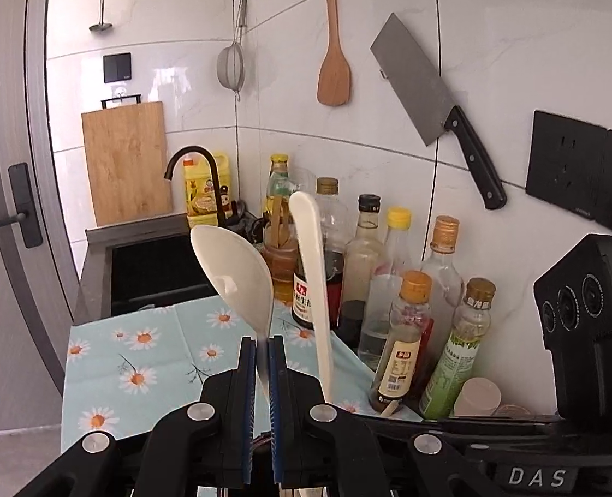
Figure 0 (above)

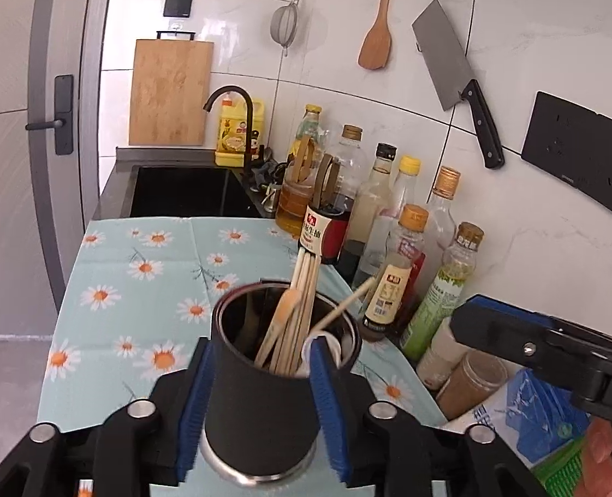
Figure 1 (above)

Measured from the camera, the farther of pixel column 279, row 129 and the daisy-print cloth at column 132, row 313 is pixel column 279, row 129.
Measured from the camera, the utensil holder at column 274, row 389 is 7.5 inches away.
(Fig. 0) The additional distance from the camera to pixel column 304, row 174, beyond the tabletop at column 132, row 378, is 11.1 inches.
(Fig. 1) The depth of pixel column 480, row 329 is 5.2 inches.
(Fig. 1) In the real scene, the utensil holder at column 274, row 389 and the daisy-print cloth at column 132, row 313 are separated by 12.3 inches, point to point.
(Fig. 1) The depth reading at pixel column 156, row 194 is 40.0 inches.
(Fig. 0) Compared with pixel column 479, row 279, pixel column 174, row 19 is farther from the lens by 18.3 inches.
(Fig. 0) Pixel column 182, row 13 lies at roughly 31.9 inches from the camera.
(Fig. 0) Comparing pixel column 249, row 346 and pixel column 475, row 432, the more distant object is pixel column 475, row 432.
